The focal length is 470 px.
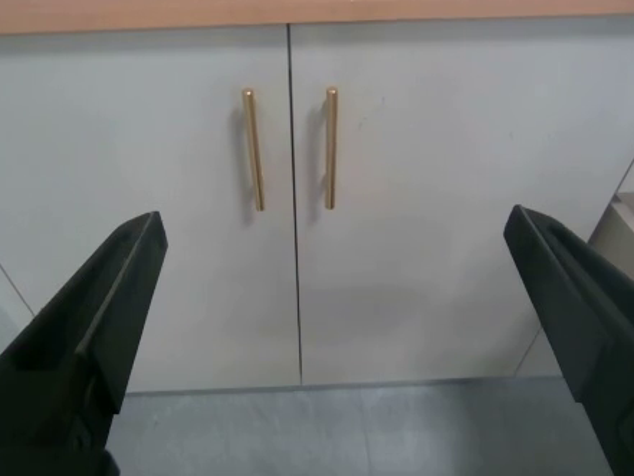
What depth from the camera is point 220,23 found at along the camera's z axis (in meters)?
0.393

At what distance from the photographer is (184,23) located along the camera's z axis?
0.390 m

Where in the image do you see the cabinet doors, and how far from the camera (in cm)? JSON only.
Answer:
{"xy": [285, 197], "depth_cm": 54.1}

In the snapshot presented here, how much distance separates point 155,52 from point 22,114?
0.153 metres

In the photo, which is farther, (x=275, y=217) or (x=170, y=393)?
(x=170, y=393)

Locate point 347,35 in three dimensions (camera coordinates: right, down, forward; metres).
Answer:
(0.026, -0.180, 0.417)

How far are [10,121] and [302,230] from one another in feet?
1.082

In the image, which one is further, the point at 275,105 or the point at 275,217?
the point at 275,217

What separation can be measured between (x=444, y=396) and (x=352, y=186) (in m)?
0.587

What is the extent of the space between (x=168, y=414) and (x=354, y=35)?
77.4cm

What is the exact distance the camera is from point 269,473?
0.819 meters

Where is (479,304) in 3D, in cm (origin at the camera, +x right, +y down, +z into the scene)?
(24.7, 10.1, 71.6)

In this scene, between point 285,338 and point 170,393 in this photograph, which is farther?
point 170,393

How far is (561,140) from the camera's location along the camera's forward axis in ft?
1.706

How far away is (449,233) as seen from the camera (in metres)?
0.605

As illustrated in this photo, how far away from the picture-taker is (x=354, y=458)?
84.3 cm

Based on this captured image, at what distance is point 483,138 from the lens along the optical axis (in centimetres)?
50.9

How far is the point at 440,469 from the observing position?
0.833 m
